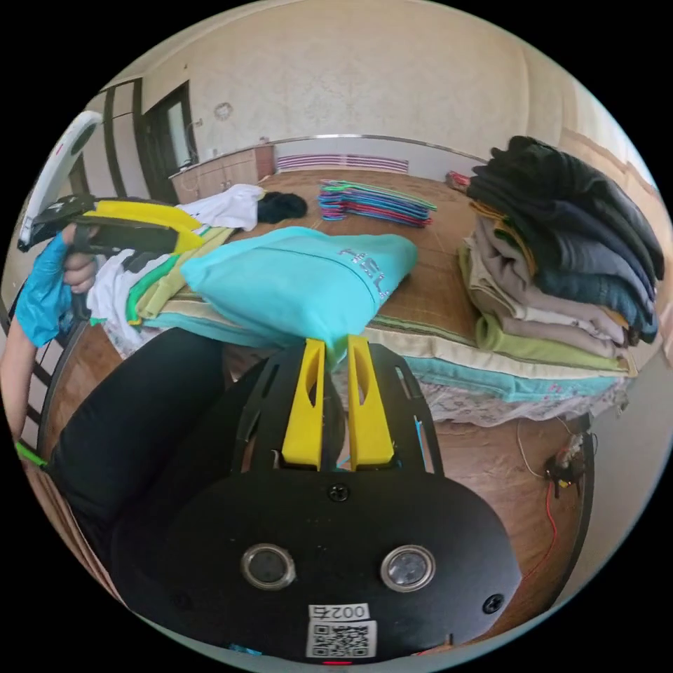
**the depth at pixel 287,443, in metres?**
Depth: 0.062 metres.

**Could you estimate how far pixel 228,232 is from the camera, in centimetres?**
Pixel 228,232 sits about 53.6 centimetres away.

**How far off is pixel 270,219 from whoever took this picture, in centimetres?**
Estimated at 59.9 centimetres.

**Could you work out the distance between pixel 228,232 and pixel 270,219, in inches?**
Somewhere around 6.1 inches.

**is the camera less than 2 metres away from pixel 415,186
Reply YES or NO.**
YES

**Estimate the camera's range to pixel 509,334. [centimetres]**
That's 26.6 centimetres.

